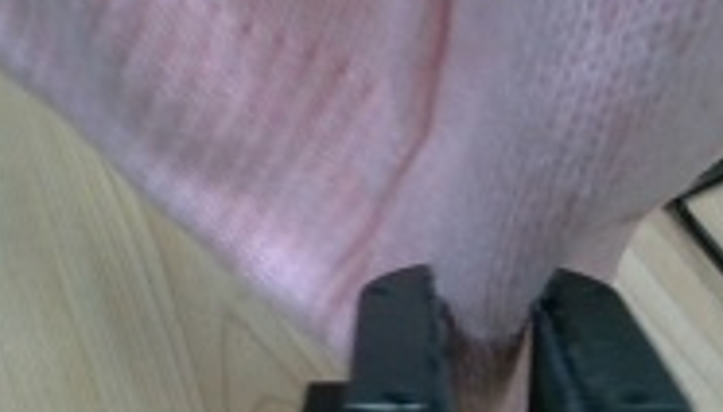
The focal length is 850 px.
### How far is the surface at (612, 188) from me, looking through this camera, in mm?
83

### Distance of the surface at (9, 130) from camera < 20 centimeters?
no

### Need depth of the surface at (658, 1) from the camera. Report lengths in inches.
2.8

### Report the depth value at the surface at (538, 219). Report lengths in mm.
86

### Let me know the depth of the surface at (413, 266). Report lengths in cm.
11.2

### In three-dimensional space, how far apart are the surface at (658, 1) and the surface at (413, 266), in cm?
5.1

